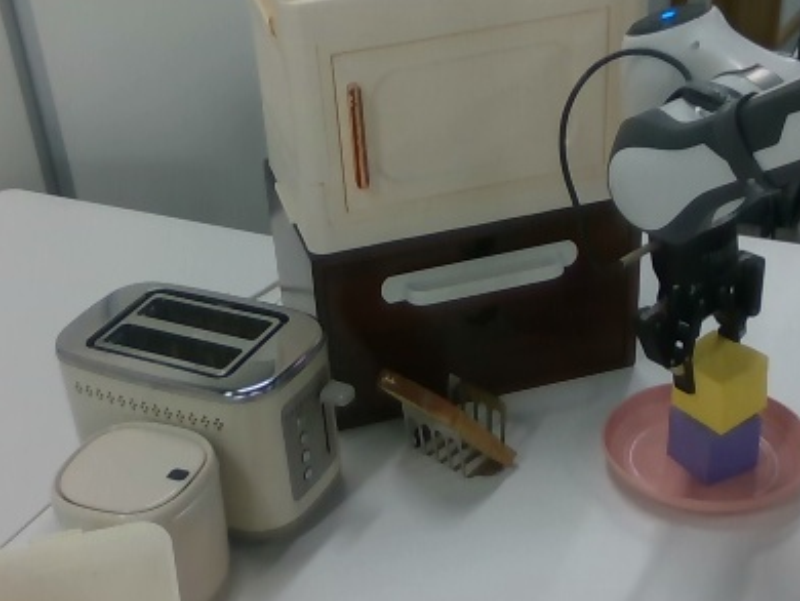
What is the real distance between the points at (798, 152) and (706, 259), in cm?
27.9
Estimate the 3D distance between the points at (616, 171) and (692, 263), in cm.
18.6
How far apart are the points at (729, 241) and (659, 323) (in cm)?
9.2
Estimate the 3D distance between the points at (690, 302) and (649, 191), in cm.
23.6
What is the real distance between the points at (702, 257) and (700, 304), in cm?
5.6
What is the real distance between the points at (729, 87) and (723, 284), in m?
0.241
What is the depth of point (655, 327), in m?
1.107
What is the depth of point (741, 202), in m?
0.936
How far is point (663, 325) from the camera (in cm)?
111.2
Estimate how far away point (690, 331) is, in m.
1.127
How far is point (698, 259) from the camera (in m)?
1.078
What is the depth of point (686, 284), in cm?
110.8
